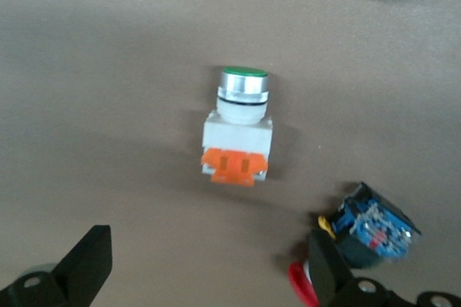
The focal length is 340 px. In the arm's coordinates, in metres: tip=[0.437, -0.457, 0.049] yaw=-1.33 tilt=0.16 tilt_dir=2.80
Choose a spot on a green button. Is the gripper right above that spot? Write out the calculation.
Green button: at (243, 71)
Where the gripper would land: (224, 196)
Gap right in the picture ≈ 0.014 m
Gap up in the picture ≈ 0.083 m
Picture right, in the arm's axes = (cos(yaw), sin(yaw)) = (cos(-1.33), sin(-1.33)) = (0.238, -0.971)
Picture up, in the arm's axes = (-sin(yaw), cos(yaw)) = (0.971, 0.238)
Move = gap right × picture right + gap up × picture up = 0.014 × (0.238, -0.971) + 0.083 × (0.971, 0.238) = (0.084, 0.006) m
Target = tip + move = (0.437, -0.457) + (0.084, 0.006) = (0.521, -0.451) m
Length of the move = √(0.084² + 0.006²) = 0.084 m
Lined up (within 0.02 m)? 0.084 ≥ 0.02, so no
